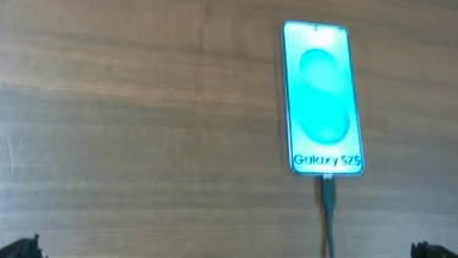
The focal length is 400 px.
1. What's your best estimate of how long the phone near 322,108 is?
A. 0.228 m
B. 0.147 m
B
